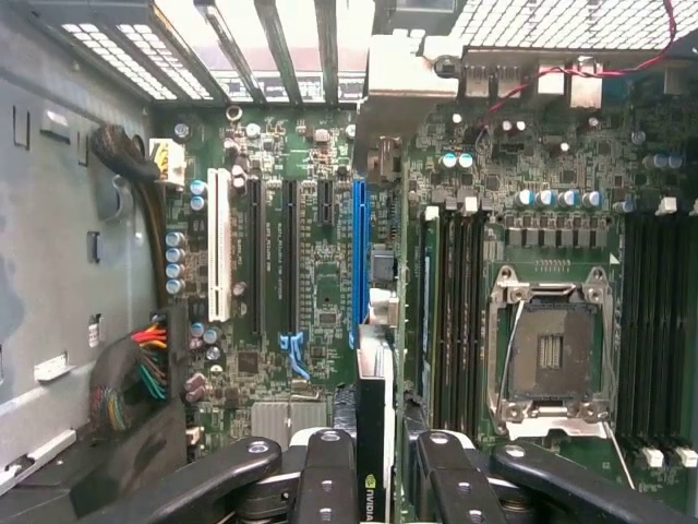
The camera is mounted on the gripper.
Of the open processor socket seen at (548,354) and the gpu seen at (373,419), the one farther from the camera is the open processor socket.
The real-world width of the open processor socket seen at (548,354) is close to 75 mm.
